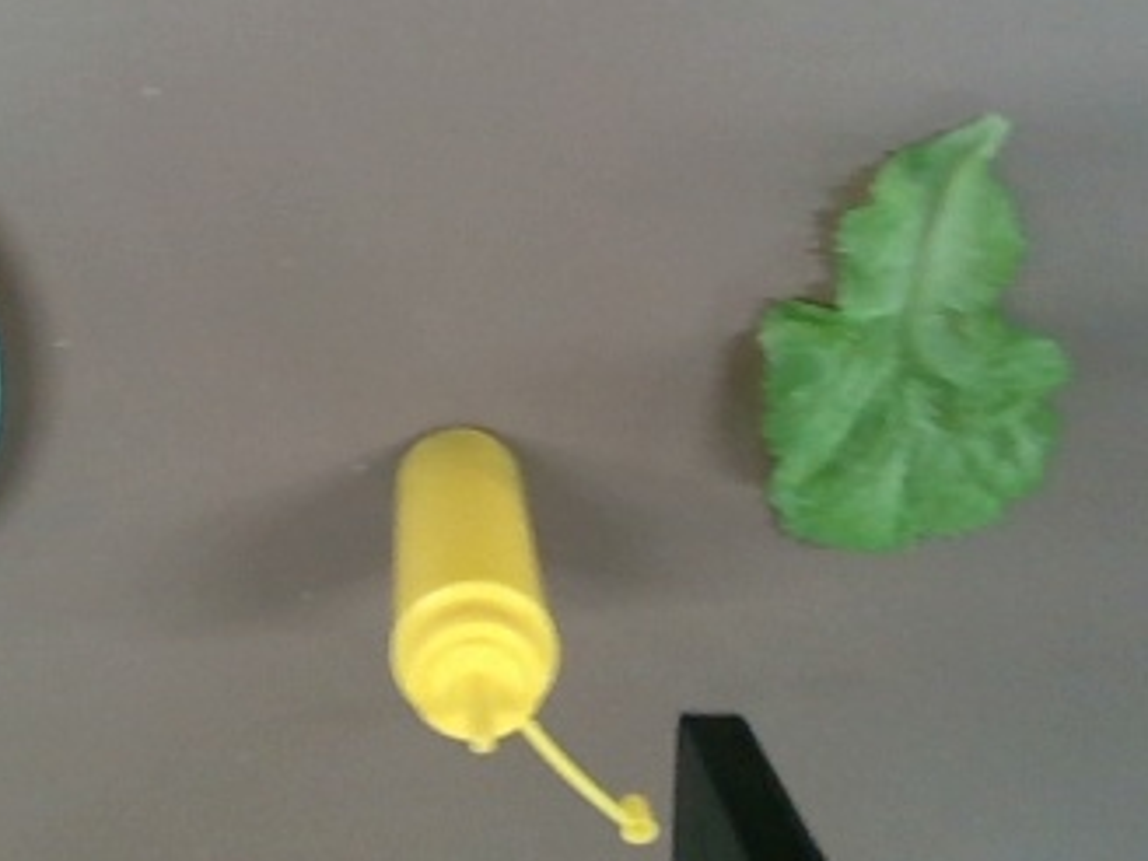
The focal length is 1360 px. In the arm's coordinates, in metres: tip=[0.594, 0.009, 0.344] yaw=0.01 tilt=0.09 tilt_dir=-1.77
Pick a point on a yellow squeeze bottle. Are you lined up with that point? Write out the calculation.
Yellow squeeze bottle: pixel (477, 638)
Going straight down, the gripper lands at: (357, 218)
Offset right in the image ≈ 0.036 m
Offset up in the image ≈ -0.092 m
Image right, in the arm's axes = (cos(yaw), sin(yaw)) = (cos(0.01), sin(0.01)) = (1.000, 0.010)
Image up, in the arm's axes = (-sin(yaw), cos(yaw)) = (-0.010, 1.000)
Move = offset right · image right + offset up · image up = 0.036 · (1.000, 0.010) + (-0.092) · (-0.010, 1.000) = (0.037, -0.092) m
Goal = tip + move = (0.594, 0.009) + (0.037, -0.092) = (0.631, -0.083) m
Length of the move = √(0.037² + (-0.092)²) = 0.099 m
Lined up (within 0.02 m)? 0.099 ≥ 0.02, so no
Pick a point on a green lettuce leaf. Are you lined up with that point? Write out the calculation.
Green lettuce leaf: pixel (911, 418)
Going straight down, the gripper lands at: (357, 218)
Offset right in the image ≈ 0.208 m
Offset up in the image ≈ -0.078 m
Image right, in the arm's axes = (cos(yaw), sin(yaw)) = (cos(0.01), sin(0.01)) = (1.000, 0.010)
Image up, in the arm's axes = (-sin(yaw), cos(yaw)) = (-0.010, 1.000)
Move = offset right · image right + offset up · image up = 0.208 · (1.000, 0.010) + (-0.078) · (-0.010, 1.000) = (0.209, -0.076) m
Goal = tip + move = (0.594, 0.009) + (0.209, -0.076) = (0.803, -0.067) m
Length of the move = √(0.209² + (-0.076)²) = 0.222 m
Lined up (within 0.02 m)? 0.222 ≥ 0.02, so no
